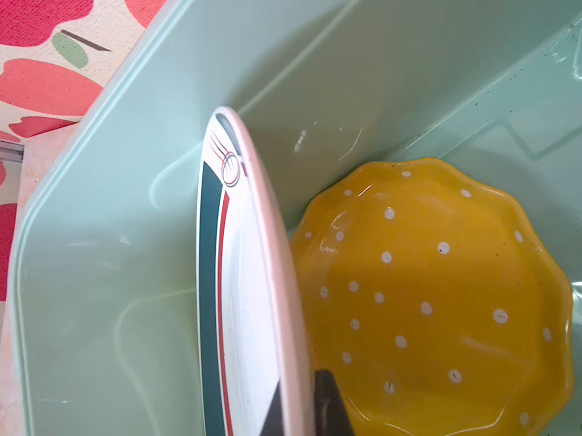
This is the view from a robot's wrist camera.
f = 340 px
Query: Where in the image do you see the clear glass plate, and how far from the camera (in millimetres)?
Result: I can't see the clear glass plate here.
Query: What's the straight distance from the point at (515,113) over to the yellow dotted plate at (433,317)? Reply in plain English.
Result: It's about 141 mm.
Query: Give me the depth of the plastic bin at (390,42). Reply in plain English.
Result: It's 153 mm away.
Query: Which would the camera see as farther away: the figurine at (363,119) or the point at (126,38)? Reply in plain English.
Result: I can't tell, because I don't see any figurine.
